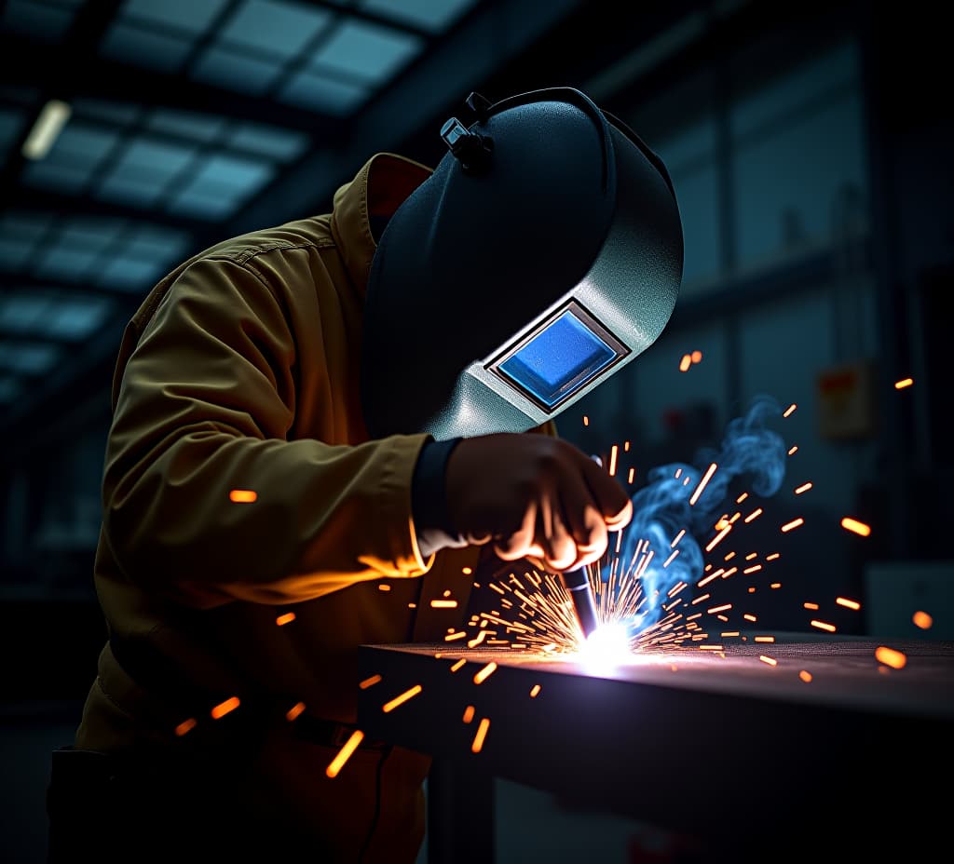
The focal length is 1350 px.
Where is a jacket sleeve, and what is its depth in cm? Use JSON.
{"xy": [243, 460], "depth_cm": 96.3}
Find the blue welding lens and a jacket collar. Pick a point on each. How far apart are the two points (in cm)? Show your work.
Blue welding lens: pixel (559, 359), depth ≈ 112.3 cm
Jacket collar: pixel (367, 200), depth ≈ 123.8 cm
Difference across the image ≈ 22.8 cm
Depth difference = 123.8 − 112.3 = 11.5 cm
Distance = √(difference across the image² + depth difference²) = √(22.8² + 11.5²) = 25.5 cm
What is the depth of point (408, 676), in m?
0.972
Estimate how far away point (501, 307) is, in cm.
106.6
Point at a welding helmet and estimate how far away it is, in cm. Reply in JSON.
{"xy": [518, 271], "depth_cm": 105.8}
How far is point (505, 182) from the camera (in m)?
1.100
